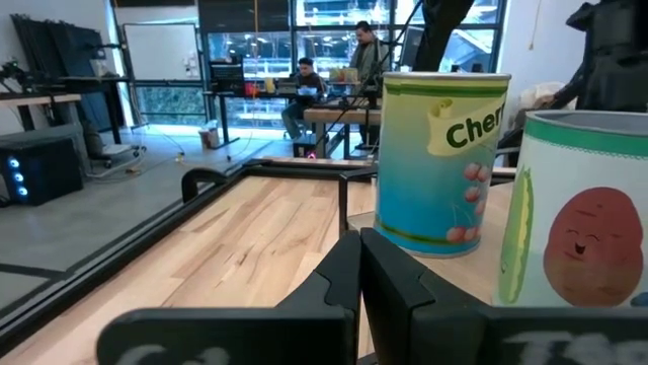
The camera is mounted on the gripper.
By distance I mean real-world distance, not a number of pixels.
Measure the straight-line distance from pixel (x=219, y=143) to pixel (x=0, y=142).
7.8 feet
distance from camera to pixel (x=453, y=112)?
0.5 feet
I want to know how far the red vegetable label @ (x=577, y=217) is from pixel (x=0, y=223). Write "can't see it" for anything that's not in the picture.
11.6 feet
